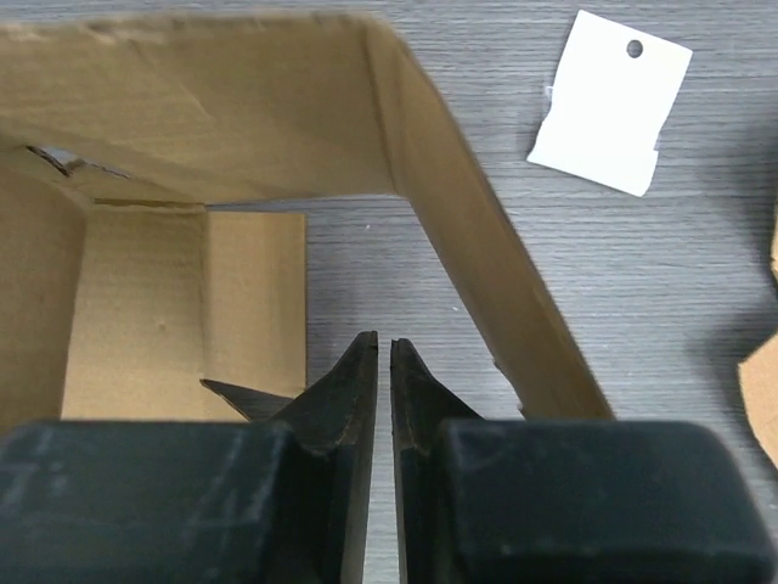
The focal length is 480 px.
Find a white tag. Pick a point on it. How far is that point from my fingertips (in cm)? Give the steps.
Where the fingertips would meet: pixel (381, 349), depth ≈ 14.9 cm
White tag: pixel (610, 104), depth ≈ 20.5 cm
Ahead = object depth - fingertip depth = 20.5 - 14.9 = 5.6 cm
Right of the fingertips ≈ 9.8 cm
Down from the fingertips ≈ -9.9 cm
Distance = sqrt(ahead^2 + right^2 + down^2) = sqrt(5.6^2 + 9.8^2 + (-9.9)^2) = 15.0 cm
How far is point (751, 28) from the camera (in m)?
0.206
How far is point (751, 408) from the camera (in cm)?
20.0
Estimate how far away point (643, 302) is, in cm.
21.3
